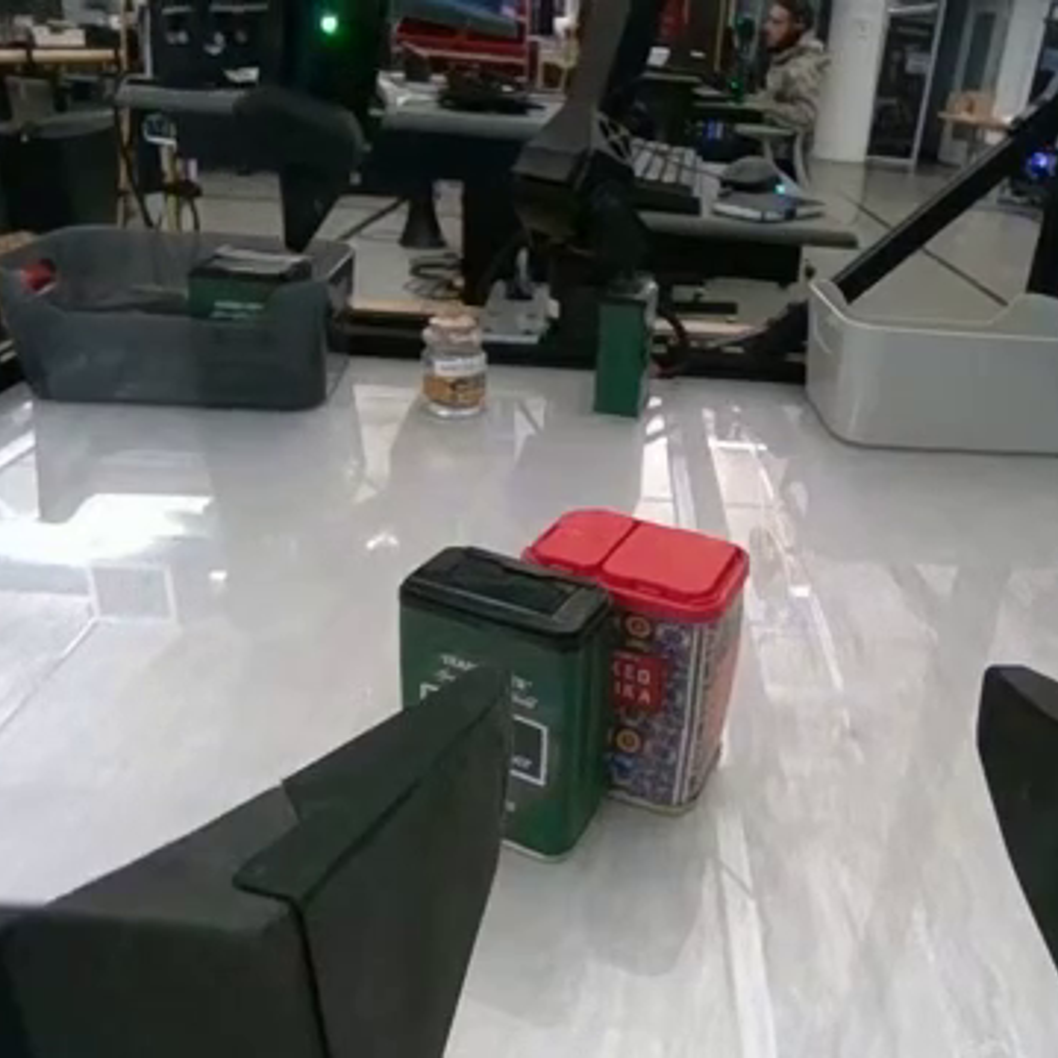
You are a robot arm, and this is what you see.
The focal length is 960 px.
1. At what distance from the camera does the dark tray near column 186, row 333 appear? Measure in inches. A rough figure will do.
23
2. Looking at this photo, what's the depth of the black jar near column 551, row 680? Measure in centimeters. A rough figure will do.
26
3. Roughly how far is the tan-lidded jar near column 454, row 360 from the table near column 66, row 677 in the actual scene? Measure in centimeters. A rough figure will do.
32
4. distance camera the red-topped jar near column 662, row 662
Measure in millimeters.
286
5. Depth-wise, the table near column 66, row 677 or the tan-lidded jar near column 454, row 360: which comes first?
table
